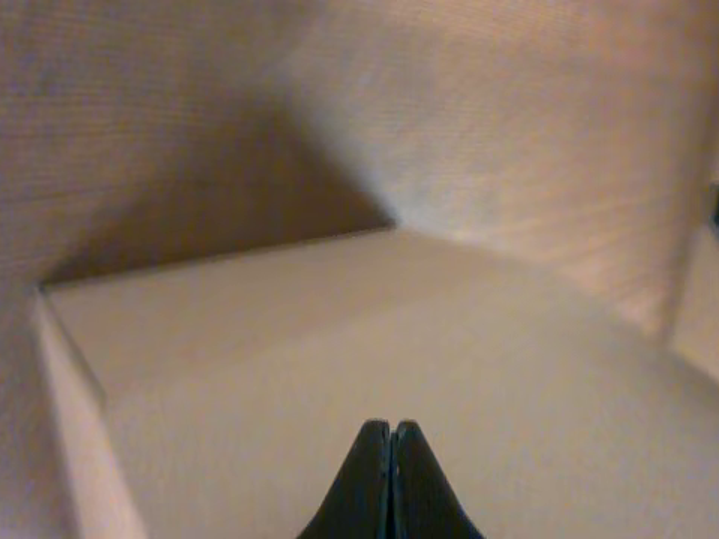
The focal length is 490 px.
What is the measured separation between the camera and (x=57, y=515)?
8.57 inches

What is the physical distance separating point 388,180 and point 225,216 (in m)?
0.104

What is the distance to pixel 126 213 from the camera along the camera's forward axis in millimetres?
205

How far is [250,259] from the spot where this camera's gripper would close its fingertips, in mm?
163

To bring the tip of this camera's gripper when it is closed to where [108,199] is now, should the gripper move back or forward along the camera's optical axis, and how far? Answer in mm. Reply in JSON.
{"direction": "forward", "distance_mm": 105}

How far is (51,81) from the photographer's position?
0.179 metres

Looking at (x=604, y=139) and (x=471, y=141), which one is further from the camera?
(x=604, y=139)

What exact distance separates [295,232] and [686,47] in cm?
57.2

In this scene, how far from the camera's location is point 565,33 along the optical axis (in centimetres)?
37.7

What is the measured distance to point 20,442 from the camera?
0.202m

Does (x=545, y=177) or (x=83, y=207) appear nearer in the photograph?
(x=83, y=207)

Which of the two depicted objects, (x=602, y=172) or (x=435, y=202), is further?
(x=602, y=172)

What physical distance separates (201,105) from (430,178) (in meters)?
0.155

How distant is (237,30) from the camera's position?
0.705 ft

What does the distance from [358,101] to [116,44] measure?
0.119 meters

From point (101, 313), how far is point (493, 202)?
281mm

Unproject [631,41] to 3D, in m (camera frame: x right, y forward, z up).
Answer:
(0.266, 0.453, 0.224)

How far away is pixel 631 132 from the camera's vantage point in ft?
1.654

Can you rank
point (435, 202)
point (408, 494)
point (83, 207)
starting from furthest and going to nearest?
point (435, 202) → point (83, 207) → point (408, 494)

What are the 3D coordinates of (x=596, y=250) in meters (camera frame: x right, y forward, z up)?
(0.265, 0.521, 0.021)

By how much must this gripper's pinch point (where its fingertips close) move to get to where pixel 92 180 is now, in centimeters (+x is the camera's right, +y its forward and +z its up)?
(-10.9, 10.0, 6.8)

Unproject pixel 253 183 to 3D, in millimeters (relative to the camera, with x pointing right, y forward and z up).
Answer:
(-50, 238, 41)

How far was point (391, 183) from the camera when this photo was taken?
0.295m

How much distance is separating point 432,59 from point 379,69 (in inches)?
1.73

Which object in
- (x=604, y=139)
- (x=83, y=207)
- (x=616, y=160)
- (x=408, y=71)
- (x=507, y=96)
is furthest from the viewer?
(x=616, y=160)

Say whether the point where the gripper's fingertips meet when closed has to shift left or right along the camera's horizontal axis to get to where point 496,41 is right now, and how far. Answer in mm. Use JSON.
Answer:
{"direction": "right", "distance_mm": 87}

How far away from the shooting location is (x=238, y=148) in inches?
9.01
